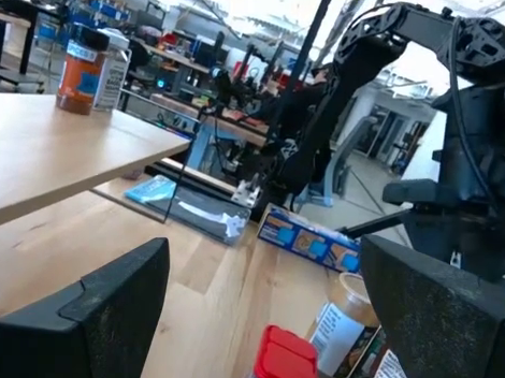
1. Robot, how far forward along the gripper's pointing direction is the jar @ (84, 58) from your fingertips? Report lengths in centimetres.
35.1 cm
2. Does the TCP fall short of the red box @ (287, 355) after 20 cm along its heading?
No
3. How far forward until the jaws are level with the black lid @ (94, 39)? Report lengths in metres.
0.357 m
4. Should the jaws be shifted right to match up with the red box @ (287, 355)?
Yes
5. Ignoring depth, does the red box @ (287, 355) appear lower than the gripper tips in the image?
Yes
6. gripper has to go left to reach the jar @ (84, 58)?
Yes
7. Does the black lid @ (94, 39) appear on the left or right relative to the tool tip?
Left
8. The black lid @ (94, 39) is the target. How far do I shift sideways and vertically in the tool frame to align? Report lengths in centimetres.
17.4 cm left, 8.6 cm up
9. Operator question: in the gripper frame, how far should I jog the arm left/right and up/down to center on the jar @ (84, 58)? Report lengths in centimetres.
18.6 cm left, 6.4 cm up
